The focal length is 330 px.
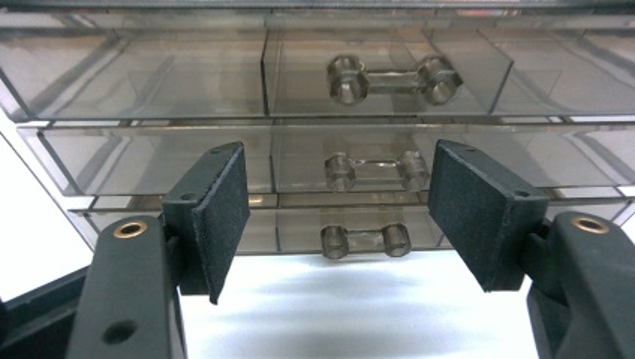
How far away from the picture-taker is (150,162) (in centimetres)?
9.8

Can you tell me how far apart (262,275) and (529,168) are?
10.9 cm

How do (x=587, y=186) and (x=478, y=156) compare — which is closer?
(x=478, y=156)

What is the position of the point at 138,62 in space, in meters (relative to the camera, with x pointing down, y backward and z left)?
(-0.029, -0.079, 0.044)

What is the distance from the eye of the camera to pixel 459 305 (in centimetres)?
13.1

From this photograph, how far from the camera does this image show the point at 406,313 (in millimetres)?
128

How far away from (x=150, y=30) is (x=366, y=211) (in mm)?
87

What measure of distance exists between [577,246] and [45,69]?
0.129 metres

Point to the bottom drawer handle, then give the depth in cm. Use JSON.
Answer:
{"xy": [366, 241], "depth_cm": 13.2}

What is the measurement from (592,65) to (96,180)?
0.153m

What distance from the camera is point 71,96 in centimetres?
8.5

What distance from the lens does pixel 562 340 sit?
64mm

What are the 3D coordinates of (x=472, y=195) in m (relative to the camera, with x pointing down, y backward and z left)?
(0.004, -0.083, -0.040)

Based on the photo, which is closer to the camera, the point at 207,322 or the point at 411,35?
the point at 411,35

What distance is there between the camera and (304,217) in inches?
4.65

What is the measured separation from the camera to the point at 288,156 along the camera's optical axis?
0.099 m

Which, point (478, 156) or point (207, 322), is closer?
point (478, 156)

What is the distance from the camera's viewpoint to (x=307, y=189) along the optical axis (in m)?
0.108
